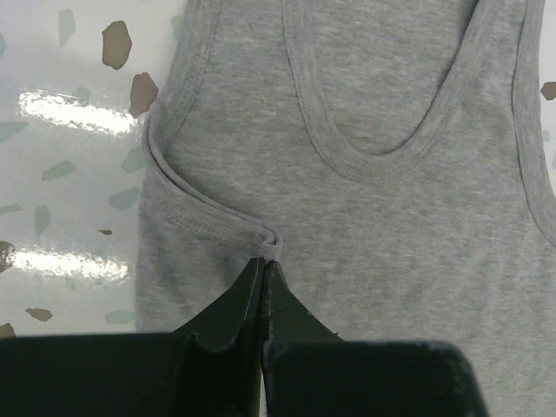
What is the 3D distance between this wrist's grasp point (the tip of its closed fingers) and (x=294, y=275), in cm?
4.5

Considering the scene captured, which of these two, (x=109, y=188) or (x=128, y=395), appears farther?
(x=109, y=188)

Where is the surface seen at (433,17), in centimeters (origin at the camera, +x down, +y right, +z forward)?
(-10.4, 8.0, 18.0)

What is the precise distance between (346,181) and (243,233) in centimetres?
6.2

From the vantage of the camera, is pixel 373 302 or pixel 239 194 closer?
pixel 239 194

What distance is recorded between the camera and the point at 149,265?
0.171 meters

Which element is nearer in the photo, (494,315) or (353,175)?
(353,175)

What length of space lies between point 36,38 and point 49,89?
0.020 m

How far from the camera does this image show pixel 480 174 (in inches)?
8.10

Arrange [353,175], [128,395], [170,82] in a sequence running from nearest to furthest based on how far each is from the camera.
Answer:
[128,395] → [170,82] → [353,175]

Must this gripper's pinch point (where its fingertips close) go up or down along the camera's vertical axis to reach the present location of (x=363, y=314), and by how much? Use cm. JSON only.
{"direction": "down", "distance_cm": 3.8}

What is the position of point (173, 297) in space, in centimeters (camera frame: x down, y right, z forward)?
(4.5, -5.8, 17.7)

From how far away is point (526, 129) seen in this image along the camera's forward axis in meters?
0.207

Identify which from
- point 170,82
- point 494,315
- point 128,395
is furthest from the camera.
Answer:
point 494,315

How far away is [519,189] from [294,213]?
0.150 m

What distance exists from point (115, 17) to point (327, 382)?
0.569 ft

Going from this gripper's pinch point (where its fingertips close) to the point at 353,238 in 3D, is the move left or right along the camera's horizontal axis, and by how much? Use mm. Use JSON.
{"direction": "right", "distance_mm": 48}

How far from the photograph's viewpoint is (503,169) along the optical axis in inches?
8.23

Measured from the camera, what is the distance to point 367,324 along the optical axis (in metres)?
0.207

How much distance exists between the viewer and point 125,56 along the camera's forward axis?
15.1 cm

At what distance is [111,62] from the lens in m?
0.151

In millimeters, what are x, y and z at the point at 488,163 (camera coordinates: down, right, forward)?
(-29, 126, 206)

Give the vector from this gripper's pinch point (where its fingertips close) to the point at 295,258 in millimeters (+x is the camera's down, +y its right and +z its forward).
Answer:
(2, 15, 39)

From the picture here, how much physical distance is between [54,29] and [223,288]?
0.465 ft

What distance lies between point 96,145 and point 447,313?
22.6 cm

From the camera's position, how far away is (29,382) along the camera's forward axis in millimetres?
30

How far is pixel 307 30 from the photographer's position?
0.166 meters
